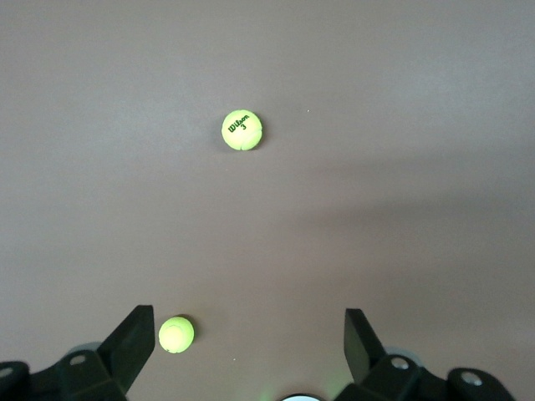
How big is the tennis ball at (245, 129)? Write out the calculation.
True span ~ 6.7 cm
Opposite edges: (221, 129), (262, 129)
Apparent span = 262 - 221 = 41 px
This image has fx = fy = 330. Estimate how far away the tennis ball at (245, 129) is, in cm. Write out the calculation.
Depth = focal length * true span / apparent span = 330 * 6.7 / 41 = 53.9 cm
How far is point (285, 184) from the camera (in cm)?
61.4
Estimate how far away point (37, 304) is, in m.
0.674
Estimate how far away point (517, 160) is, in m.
0.596
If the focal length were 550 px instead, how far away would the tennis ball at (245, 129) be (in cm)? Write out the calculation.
Depth = focal length * true span / apparent span = 550 * 6.7 / 41 = 89.9 cm
